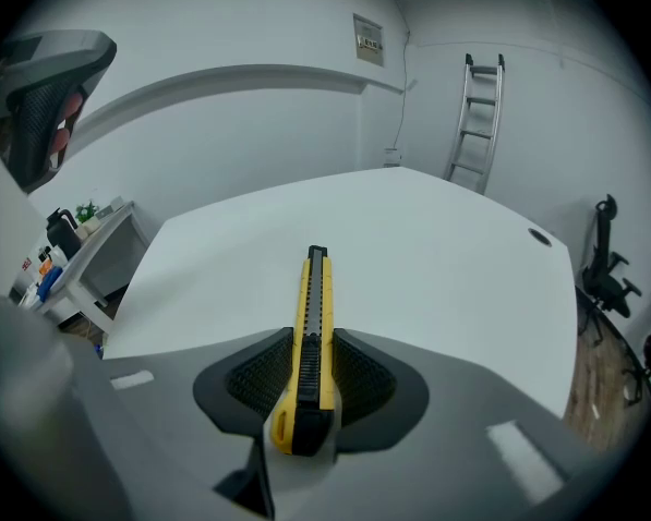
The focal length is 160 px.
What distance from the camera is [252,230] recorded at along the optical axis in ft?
0.790

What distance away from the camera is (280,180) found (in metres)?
1.344

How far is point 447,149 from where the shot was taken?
4.315 feet

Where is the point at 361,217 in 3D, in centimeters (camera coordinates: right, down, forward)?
(5.9, -7.0, 26.1)

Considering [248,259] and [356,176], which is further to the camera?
[356,176]

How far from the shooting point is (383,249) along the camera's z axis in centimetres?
19.7

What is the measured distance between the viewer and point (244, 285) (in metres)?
0.160

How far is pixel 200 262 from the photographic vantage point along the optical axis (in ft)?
0.615

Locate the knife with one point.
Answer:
(315,304)

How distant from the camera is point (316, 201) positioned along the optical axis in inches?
12.48

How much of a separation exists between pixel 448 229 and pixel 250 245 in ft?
0.991

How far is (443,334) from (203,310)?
21.6cm

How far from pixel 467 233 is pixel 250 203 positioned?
0.417 metres

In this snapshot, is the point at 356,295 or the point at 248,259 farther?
the point at 248,259

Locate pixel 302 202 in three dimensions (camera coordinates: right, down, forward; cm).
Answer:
(-4.5, -11.7, 31.4)

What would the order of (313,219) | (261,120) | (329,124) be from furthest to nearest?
1. (329,124)
2. (261,120)
3. (313,219)

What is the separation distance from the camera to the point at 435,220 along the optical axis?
248 mm

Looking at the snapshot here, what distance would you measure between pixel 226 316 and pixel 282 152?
1.480 meters
